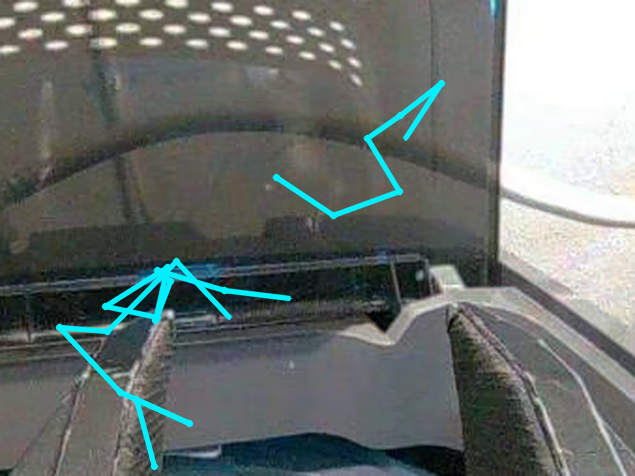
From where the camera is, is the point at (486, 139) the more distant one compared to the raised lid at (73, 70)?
yes
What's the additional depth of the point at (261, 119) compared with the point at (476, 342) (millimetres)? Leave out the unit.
297
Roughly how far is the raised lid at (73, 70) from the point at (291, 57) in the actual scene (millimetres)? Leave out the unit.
110
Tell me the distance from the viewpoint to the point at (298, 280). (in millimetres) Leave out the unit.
406
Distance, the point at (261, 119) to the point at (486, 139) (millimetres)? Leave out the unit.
124
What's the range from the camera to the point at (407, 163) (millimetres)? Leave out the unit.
422
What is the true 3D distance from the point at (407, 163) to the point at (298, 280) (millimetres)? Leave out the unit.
87
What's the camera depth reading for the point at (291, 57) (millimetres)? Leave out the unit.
389
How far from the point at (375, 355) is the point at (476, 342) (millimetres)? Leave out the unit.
312
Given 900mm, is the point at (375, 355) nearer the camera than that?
yes
